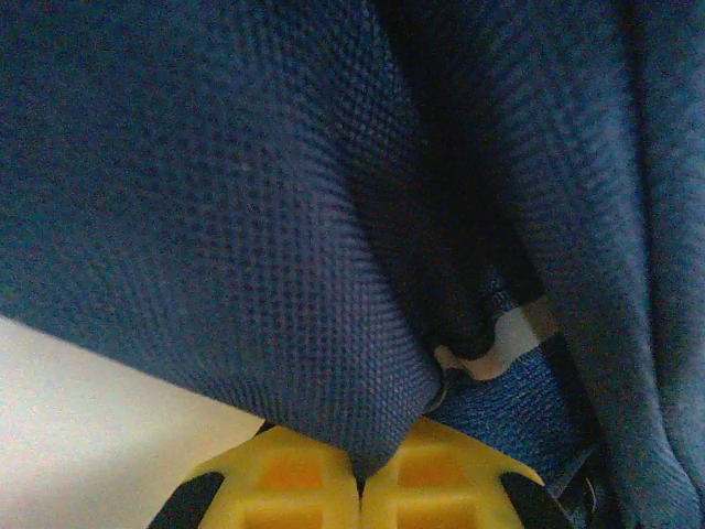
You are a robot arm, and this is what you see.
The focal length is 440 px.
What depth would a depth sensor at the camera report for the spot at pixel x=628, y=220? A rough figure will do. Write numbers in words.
Sixty millimetres

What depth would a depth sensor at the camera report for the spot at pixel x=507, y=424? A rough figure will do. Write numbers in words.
Ninety-three millimetres

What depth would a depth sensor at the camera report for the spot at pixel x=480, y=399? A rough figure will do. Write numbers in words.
Ninety-one millimetres

